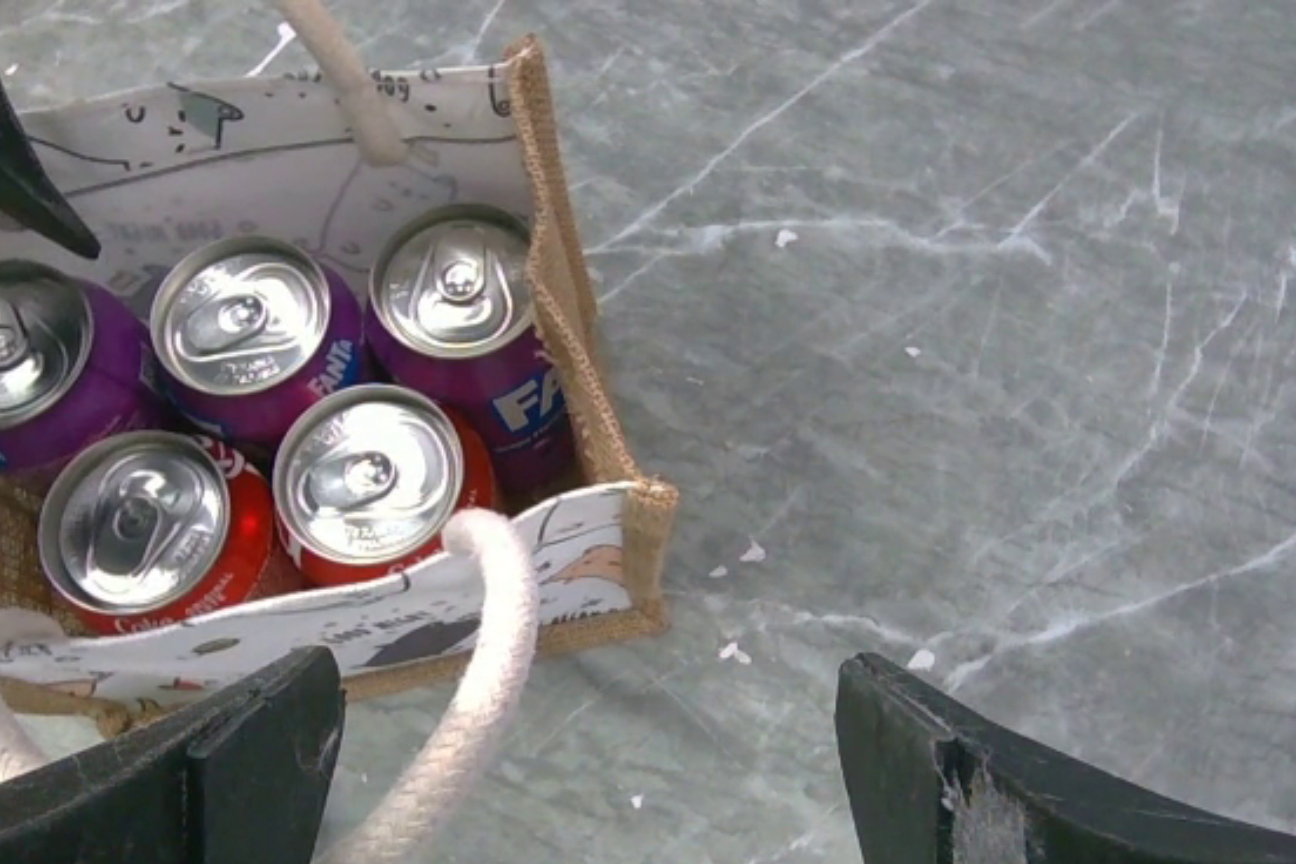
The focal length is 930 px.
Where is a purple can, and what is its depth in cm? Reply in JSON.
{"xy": [38, 365], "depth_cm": 26.1}
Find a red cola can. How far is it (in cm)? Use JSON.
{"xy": [160, 522], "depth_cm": 25.6}
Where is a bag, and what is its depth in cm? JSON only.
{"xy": [170, 170], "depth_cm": 26.4}
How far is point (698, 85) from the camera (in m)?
0.434
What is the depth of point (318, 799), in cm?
13.7
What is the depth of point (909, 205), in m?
0.416
